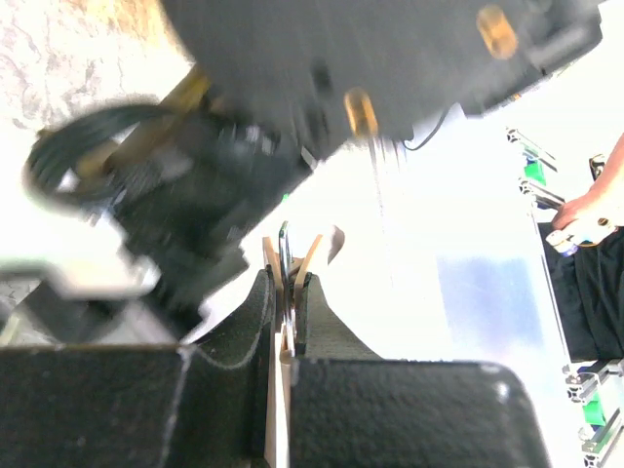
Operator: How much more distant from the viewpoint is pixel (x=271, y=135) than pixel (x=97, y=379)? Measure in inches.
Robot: 3.4 in
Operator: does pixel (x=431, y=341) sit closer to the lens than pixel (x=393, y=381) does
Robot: nope
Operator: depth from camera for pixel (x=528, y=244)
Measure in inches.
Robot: 30.1 in
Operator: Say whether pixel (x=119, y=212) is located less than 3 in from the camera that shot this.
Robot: nope
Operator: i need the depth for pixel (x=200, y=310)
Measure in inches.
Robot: 4.8 in
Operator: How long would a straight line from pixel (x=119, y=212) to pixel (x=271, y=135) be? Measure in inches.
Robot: 2.1 in
